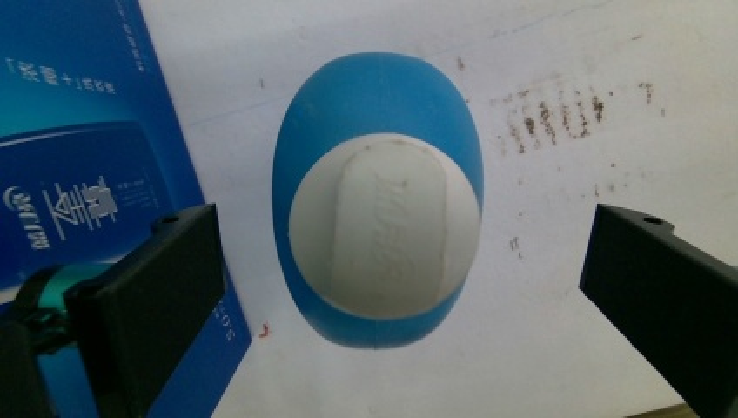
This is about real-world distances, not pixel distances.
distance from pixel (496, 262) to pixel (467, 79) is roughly 0.126 m
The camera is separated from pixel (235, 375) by 0.280 m.
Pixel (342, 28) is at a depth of 0.233 m.
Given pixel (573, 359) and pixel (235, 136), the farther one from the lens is pixel (573, 359).
